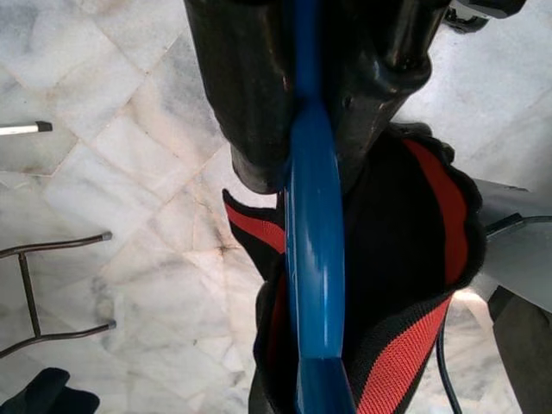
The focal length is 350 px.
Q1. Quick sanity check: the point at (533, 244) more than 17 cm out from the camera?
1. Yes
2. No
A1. 1

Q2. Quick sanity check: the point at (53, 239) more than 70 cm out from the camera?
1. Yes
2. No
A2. 1

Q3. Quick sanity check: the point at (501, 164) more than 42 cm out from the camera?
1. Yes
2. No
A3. 1

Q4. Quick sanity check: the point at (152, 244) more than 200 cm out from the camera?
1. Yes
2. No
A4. 2

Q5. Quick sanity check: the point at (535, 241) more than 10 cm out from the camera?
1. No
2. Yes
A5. 2

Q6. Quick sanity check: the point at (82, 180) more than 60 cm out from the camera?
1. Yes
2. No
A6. 1

